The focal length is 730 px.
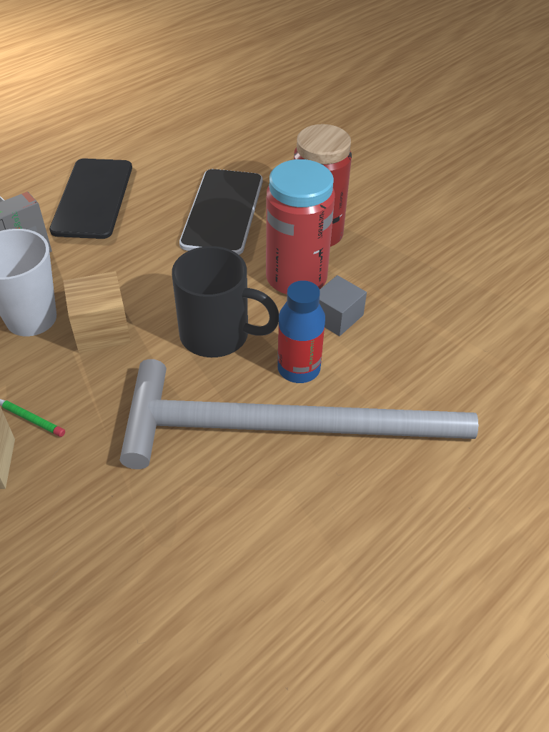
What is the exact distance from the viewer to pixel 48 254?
72.2 centimetres

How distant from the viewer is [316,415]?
2.227 ft

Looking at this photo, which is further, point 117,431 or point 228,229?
point 228,229

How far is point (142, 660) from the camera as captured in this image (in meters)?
0.557

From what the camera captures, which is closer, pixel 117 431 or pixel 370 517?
pixel 370 517

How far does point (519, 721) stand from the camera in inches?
20.94

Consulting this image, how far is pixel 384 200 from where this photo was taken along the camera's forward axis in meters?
0.933

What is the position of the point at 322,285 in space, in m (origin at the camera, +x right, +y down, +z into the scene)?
(0.053, -0.089, 0.816)

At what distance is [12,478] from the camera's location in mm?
659

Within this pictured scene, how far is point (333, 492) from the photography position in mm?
654

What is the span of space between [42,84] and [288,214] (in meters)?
0.594

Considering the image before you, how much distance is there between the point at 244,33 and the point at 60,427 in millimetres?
826

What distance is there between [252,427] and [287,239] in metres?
0.202

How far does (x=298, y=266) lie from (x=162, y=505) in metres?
0.291

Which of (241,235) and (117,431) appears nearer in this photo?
(117,431)

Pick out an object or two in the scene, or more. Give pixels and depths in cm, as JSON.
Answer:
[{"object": "block", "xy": [342, 304], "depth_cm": 75.8}, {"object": "bottle", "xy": [301, 333], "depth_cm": 68.1}]

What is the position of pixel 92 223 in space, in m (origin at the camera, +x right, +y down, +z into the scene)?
(-0.219, -0.171, 0.882)

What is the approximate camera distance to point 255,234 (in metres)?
0.887
